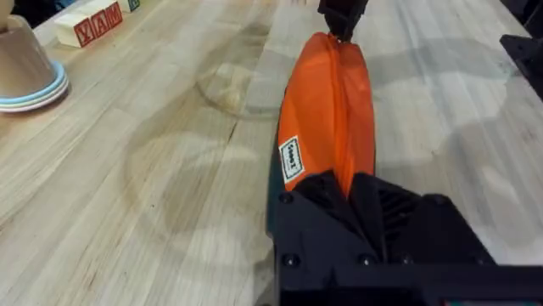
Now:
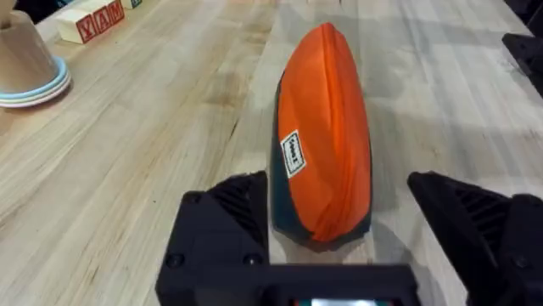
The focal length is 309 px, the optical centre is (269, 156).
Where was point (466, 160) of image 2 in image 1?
[464, 161]
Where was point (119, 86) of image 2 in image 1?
[117, 89]
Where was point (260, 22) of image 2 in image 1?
[258, 24]
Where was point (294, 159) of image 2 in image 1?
[292, 164]
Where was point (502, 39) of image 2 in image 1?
[500, 40]
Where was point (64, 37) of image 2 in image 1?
[62, 41]
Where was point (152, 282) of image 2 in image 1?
[151, 288]
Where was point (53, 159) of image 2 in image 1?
[51, 163]
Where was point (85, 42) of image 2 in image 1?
[83, 45]
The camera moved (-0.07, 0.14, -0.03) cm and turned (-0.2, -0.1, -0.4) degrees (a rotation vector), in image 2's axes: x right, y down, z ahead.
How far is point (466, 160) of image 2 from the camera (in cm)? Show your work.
Same point in image 1: (464, 161)
Lens distortion: small
Without the rotation = (464, 161) rotated by (0.2, 0.1, 0.4) degrees = (465, 161)
Disparity in x = 465 − 466 = -1 px, too small to triangulate
Depth ≈ 31.9 cm
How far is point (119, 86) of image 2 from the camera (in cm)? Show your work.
Same point in image 1: (117, 89)
Lens distortion: small
Without the rotation = (117, 89) rotated by (0.2, 0.1, 0.4) degrees = (118, 87)
Disparity in x = 118 − 119 = -1 px, too small to triangulate
Depth ≈ 35.2 cm
